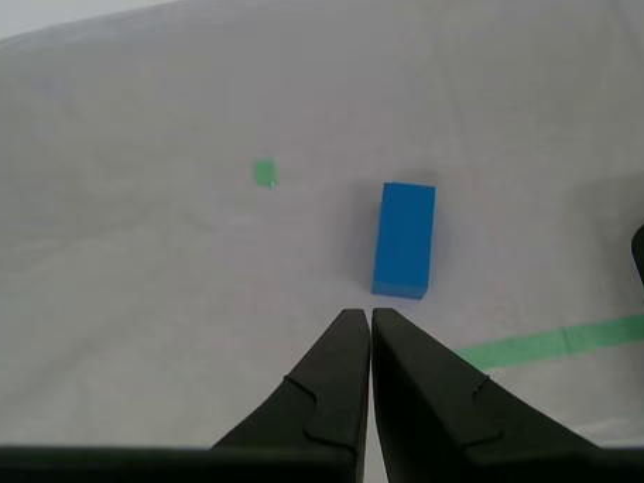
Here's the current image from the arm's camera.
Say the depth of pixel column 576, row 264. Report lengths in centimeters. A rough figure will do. 43 cm
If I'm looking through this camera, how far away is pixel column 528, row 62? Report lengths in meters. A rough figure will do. 0.48 m
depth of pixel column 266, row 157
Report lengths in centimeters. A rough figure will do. 47 cm
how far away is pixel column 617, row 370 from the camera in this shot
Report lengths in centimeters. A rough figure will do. 41 cm
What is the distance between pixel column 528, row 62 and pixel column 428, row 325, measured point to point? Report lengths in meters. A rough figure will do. 0.25 m
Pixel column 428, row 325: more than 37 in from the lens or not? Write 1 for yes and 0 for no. 0
